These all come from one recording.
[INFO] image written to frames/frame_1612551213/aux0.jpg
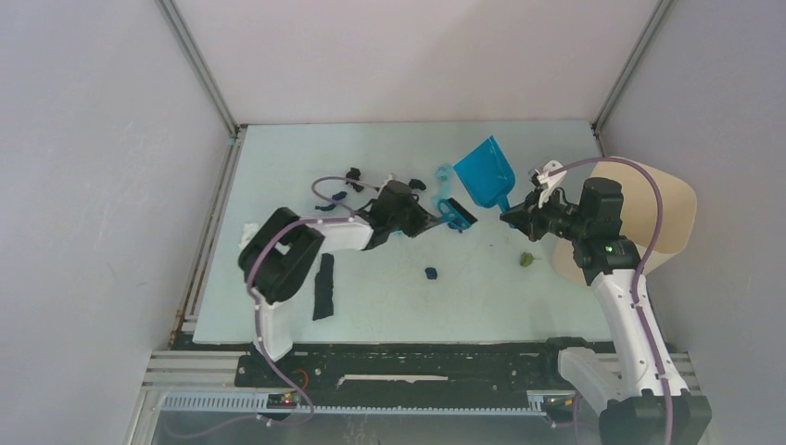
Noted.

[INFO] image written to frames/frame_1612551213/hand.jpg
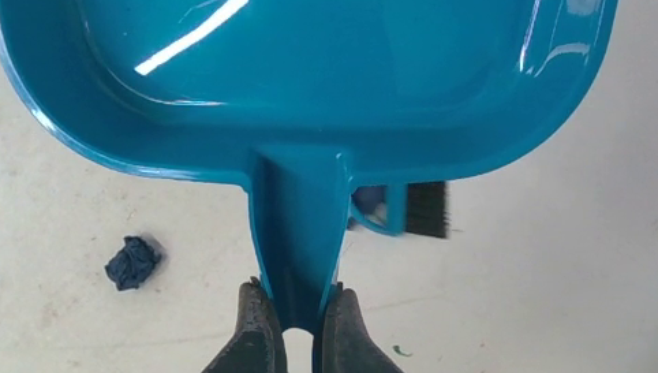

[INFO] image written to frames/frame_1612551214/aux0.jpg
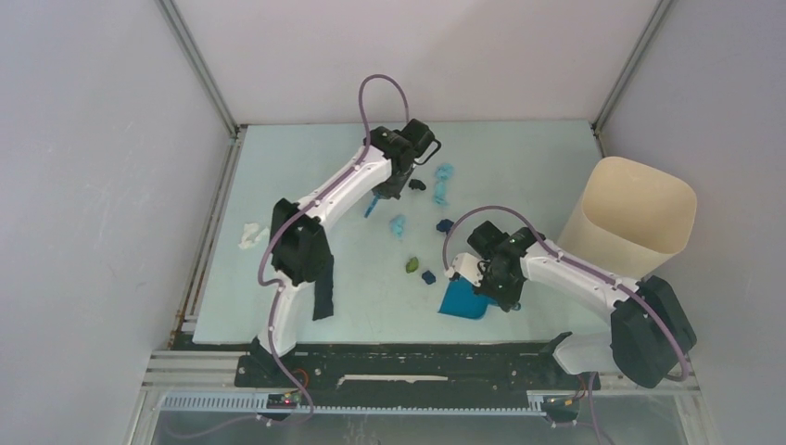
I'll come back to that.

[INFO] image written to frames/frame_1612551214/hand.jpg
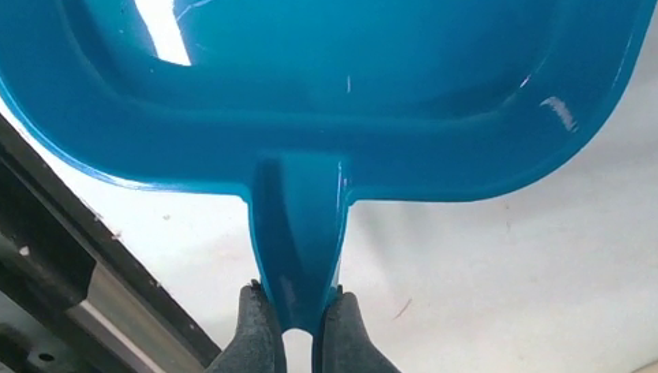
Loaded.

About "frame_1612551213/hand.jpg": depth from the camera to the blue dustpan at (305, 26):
0.129 meters
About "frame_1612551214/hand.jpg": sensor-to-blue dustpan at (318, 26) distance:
0.130 meters
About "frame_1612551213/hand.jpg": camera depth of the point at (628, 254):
0.387 meters
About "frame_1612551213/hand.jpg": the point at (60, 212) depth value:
0.407 meters
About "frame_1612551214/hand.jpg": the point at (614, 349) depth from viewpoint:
0.243 meters
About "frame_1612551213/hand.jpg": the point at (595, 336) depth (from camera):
0.366 meters
